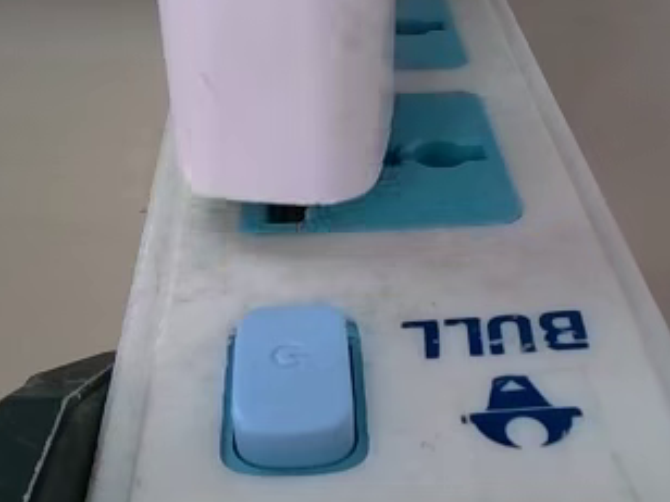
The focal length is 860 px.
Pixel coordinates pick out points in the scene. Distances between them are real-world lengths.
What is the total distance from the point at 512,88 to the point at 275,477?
75 millimetres

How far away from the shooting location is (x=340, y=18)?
0.259 ft

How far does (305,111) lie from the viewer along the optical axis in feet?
0.27

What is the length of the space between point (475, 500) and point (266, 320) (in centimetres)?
2.6

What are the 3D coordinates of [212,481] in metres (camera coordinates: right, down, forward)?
(-0.010, 0.019, 0.069)

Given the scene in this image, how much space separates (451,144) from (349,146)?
0.03m

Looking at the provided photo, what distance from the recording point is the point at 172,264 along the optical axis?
0.303 feet

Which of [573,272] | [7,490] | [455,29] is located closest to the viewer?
[7,490]

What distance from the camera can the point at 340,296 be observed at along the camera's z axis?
0.09 meters

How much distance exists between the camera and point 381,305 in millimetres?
86

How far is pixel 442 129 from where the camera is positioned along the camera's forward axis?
0.11 m

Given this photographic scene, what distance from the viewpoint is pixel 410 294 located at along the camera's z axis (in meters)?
0.09

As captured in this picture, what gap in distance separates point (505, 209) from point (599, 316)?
0.064 feet

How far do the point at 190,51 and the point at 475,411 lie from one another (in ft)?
0.14

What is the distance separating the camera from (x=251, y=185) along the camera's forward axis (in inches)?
3.46

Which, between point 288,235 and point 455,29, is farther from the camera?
point 455,29

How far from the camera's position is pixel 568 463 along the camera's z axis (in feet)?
0.23

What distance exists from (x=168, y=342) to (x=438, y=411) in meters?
0.03

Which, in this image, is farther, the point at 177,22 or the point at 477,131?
the point at 477,131

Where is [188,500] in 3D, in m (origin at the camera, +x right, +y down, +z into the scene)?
(-0.012, 0.020, 0.068)

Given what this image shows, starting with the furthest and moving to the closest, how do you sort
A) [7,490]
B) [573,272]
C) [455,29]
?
[455,29] > [573,272] > [7,490]

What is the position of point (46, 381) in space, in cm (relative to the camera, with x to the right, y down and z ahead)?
(-2.8, 1.3, 8.3)

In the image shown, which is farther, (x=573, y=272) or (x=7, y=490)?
(x=573, y=272)
